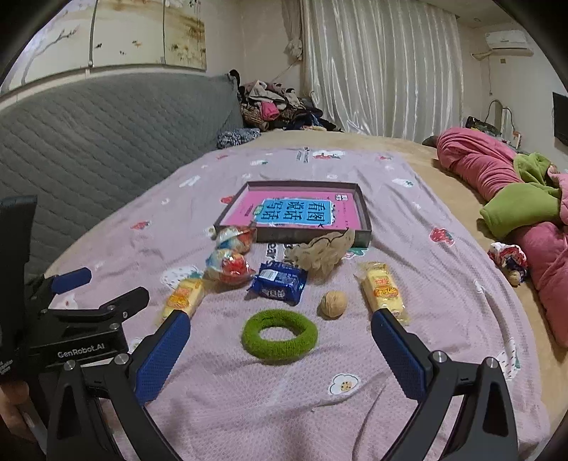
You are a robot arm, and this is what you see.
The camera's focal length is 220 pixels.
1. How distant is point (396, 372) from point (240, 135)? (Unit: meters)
approx 1.475 m
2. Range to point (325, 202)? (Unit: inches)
It's about 20.5 in away.
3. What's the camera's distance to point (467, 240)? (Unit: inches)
Estimated at 14.1 in.
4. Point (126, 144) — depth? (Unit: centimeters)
Looks like 62.9 cm.
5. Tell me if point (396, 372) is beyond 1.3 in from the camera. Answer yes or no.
yes
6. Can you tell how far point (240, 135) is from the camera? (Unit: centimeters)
127.9 cm, roughly.
